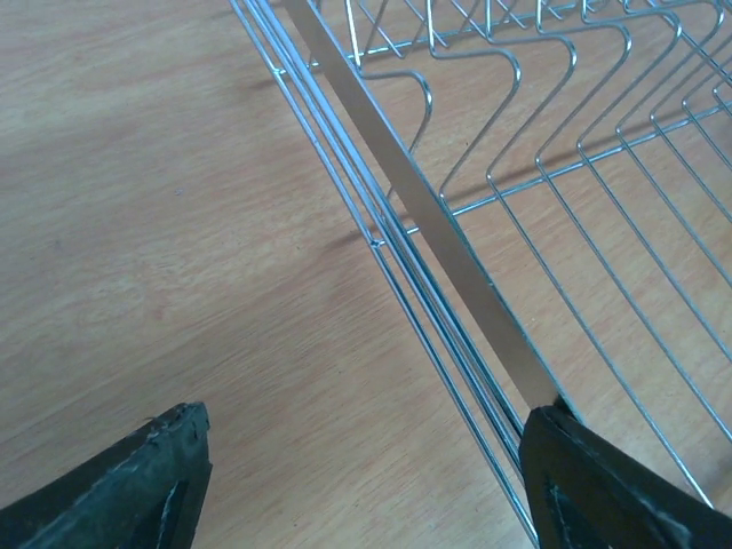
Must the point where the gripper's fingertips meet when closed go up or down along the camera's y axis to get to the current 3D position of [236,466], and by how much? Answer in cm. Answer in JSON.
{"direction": "down", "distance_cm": 4.3}

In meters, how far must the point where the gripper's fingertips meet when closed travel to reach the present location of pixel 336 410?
0.099

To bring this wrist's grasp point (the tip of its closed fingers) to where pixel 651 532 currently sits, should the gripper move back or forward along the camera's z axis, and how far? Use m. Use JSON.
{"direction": "back", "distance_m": 0.041}

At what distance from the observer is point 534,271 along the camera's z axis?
234mm

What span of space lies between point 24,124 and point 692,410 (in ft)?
1.181

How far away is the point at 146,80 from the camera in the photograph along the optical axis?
0.247m

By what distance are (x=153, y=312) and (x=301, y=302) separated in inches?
2.54

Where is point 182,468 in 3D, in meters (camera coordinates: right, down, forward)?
(-0.033, 0.037, 0.082)

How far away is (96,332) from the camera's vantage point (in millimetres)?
188

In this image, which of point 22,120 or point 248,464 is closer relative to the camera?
point 248,464

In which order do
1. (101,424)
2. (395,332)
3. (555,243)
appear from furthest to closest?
1. (555,243)
2. (395,332)
3. (101,424)

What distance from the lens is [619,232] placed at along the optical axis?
10.00 inches

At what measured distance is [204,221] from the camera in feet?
0.712

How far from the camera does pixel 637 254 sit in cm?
25.0

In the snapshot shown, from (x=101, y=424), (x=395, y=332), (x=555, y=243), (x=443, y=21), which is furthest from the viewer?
(x=443, y=21)

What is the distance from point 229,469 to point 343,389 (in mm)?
55

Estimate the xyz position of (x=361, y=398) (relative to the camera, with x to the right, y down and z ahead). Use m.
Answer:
(0.000, 0.055, 0.194)

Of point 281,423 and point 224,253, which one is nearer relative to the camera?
point 281,423

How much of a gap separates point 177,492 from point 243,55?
253mm

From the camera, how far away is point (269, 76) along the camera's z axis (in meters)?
0.261

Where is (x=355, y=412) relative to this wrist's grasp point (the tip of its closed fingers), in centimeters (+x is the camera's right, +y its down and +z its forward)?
(-0.4, 2.6, 9.5)

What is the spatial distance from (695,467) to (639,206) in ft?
0.469

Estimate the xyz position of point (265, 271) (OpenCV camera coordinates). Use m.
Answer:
(-0.045, 0.000, 0.211)

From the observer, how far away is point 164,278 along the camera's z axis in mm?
202

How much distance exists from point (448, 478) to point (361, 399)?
4.8 centimetres

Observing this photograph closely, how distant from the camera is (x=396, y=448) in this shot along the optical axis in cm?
18.7

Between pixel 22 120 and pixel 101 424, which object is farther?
pixel 22 120
